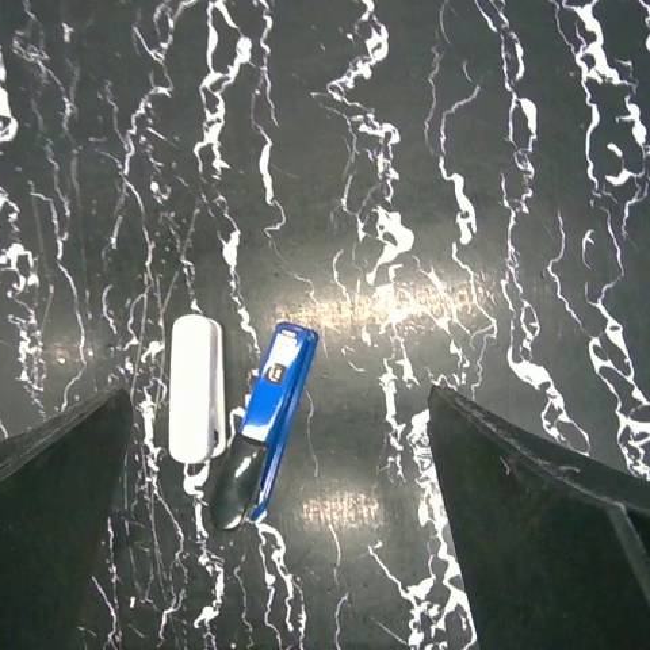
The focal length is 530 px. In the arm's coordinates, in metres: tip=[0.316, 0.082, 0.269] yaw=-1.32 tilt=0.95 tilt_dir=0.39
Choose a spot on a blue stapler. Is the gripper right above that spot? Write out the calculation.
Blue stapler: pixel (244, 488)
Where the gripper would land: (342, 381)
Offset right in the image ≈ -0.060 m
Offset up in the image ≈ -0.068 m
Image right, in the arm's axes = (cos(yaw), sin(yaw)) = (cos(-1.32), sin(-1.32)) = (0.248, -0.969)
Image up, in the arm's axes = (-sin(yaw), cos(yaw)) = (0.969, 0.248)
Move = offset right × image right + offset up × image up = -0.060 × (0.248, -0.969) + (-0.068) × (0.969, 0.248) = (-0.081, 0.041) m
Target = tip + move = (0.316, 0.082) + (-0.081, 0.041) = (0.235, 0.123) m
Distance to move = √((-0.081)² + 0.041²) = 0.091 m
Lined up (within 0.02 m)? 0.091 ≥ 0.02, so no
